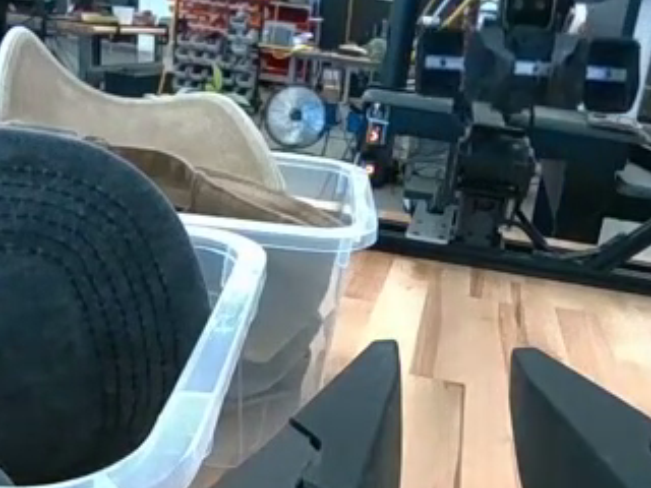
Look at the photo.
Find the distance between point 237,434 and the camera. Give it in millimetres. ~381 millimetres
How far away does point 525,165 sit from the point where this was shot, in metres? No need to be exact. ~0.72 metres
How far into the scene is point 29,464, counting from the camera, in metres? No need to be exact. ~0.23 metres
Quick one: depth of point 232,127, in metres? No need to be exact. ~0.43 metres
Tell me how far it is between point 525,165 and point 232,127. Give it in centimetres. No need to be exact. ~40 centimetres
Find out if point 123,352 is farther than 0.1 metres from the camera yes
